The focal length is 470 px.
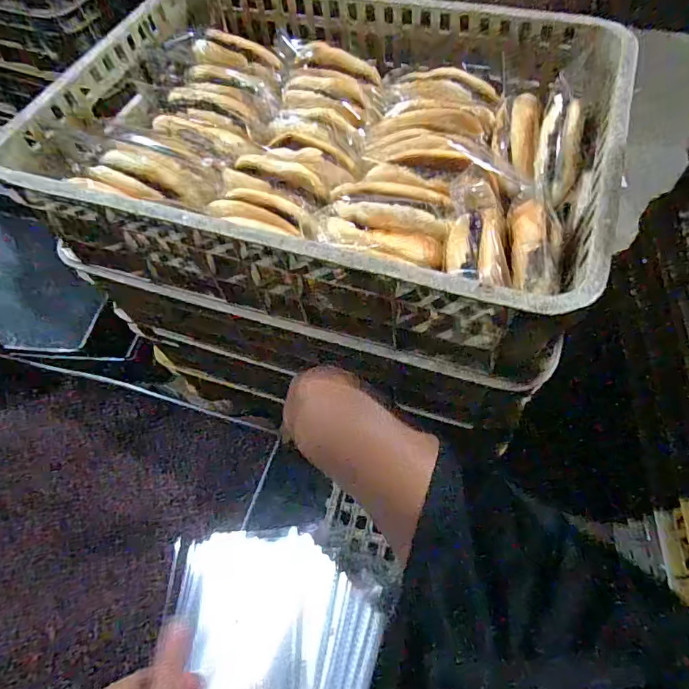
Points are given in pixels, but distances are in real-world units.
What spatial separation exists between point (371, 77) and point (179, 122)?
0.811 feet

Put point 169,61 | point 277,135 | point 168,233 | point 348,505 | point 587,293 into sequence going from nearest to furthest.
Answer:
1. point 587,293
2. point 168,233
3. point 348,505
4. point 277,135
5. point 169,61

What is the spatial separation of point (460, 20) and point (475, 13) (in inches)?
0.73

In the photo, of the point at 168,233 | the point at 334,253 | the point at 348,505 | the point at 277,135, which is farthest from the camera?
the point at 277,135

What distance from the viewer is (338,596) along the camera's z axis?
1.528ft

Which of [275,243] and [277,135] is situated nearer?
[275,243]

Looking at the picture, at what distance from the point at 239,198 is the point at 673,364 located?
1.906 ft

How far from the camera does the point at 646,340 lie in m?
0.647

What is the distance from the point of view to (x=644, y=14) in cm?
68.7

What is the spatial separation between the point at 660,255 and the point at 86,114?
30.74 inches

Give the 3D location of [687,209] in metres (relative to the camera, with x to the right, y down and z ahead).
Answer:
(0.469, -0.184, 0.619)

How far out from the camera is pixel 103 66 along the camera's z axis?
58.5 centimetres

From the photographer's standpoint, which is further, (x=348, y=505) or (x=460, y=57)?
(x=460, y=57)

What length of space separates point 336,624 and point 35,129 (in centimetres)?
60.1

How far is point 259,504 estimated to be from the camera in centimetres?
52.9

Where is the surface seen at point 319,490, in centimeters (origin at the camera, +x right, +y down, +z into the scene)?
(-2.6, 15.9, 51.4)

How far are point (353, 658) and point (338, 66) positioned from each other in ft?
2.185

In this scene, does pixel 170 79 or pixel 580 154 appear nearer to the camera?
pixel 580 154

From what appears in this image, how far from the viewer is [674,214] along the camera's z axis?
2.092 ft

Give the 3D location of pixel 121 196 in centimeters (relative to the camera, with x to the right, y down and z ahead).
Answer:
(-20.1, -13.5, 43.9)

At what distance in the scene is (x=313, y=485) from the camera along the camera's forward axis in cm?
51.9

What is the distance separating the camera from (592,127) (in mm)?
497

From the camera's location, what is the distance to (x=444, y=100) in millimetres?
556
